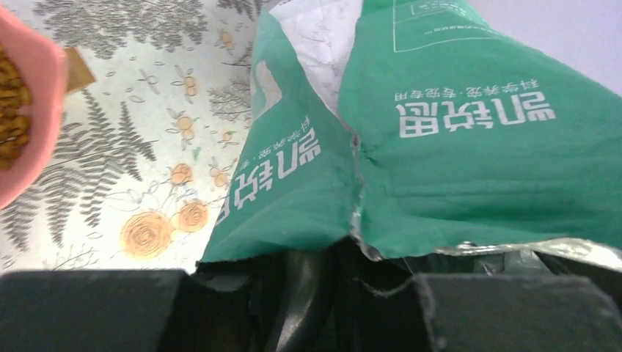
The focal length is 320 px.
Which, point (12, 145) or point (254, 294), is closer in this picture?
point (254, 294)

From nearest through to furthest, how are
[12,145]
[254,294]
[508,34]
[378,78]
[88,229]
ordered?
1. [254,294]
2. [378,78]
3. [12,145]
4. [88,229]
5. [508,34]

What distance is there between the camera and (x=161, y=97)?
257 mm

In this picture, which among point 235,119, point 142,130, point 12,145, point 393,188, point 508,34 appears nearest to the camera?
point 393,188

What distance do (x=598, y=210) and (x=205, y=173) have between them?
268 mm

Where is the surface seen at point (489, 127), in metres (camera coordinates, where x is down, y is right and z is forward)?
(-0.016, 0.057, 0.100)

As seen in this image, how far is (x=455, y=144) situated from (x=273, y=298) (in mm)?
72

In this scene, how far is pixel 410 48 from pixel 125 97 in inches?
8.28

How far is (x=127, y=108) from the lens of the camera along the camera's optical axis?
23.8cm

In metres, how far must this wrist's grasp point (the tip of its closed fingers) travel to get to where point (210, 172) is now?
0.170

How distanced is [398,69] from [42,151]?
18.1 centimetres

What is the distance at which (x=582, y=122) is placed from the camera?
96 mm

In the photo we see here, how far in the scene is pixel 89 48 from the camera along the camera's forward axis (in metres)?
0.220

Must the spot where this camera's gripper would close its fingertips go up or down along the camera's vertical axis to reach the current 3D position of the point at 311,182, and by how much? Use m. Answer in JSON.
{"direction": "up", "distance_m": 0.018}

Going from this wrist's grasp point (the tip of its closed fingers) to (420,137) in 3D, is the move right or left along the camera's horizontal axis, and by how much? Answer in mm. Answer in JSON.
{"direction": "right", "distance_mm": 37}

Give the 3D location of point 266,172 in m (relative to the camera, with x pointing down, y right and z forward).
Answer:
(-0.002, -0.016, 0.112)

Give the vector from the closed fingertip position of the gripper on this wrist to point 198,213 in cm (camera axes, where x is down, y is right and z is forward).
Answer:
(1.2, -10.0, 13.4)

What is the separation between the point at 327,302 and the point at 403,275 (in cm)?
2.8

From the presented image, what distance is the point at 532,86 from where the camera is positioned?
10.8cm

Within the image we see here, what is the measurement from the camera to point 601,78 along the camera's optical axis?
0.543 meters

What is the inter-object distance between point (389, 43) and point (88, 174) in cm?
21.7

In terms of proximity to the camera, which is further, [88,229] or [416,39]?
[88,229]

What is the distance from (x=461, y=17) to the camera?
0.144 meters

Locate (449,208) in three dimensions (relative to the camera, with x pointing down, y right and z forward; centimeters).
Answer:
(0.8, 3.8, 8.7)

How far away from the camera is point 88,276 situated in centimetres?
3.4

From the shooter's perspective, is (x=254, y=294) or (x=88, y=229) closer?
(x=254, y=294)

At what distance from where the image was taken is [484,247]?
0.263 ft
